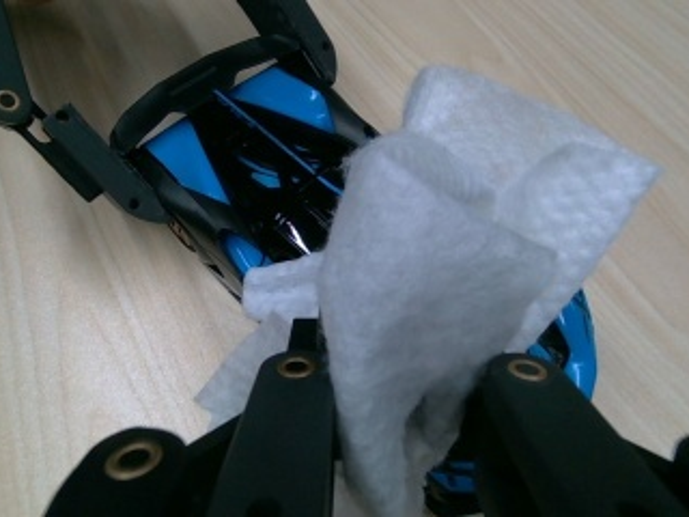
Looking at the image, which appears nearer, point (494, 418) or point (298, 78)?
point (494, 418)

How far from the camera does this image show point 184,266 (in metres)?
0.15

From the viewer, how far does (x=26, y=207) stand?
0.15m

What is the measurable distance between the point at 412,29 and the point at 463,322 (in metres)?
0.18

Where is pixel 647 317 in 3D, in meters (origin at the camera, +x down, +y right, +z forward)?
(0.018, 0.094, 0.146)

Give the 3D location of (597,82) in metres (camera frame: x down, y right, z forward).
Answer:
(-0.074, 0.106, 0.196)

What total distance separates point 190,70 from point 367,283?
10.9 centimetres

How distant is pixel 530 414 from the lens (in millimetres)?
61

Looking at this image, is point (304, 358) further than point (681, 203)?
No

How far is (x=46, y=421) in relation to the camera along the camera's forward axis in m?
0.12

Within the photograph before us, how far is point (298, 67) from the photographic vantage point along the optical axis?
14.9 cm

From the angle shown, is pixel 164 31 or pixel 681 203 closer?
pixel 681 203

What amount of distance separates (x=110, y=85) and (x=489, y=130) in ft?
0.53

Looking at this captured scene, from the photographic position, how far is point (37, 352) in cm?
13.2

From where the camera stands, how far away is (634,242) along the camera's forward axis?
0.16 m

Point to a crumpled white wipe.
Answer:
[442, 248]

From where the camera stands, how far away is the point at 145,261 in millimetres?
148

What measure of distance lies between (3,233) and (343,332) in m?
0.14
